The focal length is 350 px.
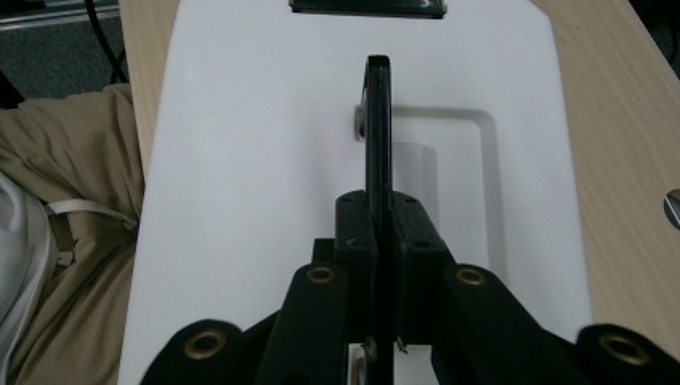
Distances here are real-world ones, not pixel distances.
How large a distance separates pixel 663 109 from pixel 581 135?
11.6 centimetres

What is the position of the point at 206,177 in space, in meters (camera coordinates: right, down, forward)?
(-0.054, -0.006, 0.141)

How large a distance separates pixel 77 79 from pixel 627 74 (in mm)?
1347

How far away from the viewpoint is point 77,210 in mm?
379

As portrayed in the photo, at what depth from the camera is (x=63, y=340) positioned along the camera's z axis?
351 mm

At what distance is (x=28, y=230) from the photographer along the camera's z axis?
1.171 ft

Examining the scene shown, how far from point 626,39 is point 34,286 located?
0.723 meters

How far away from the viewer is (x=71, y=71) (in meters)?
1.077

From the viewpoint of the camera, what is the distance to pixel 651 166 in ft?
1.240

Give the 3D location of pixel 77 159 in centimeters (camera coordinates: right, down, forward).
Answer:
(-30.0, -3.7, 39.7)

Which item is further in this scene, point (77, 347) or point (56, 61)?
point (56, 61)

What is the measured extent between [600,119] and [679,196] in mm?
113

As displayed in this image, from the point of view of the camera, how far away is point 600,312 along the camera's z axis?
0.326m

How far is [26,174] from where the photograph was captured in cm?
37.5

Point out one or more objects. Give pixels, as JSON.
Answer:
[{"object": "upright handle", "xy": [377, 121]}, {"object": "lid", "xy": [257, 161]}]

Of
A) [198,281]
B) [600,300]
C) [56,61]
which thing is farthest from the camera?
[56,61]

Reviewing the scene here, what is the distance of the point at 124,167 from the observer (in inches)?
16.32

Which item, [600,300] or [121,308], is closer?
[600,300]
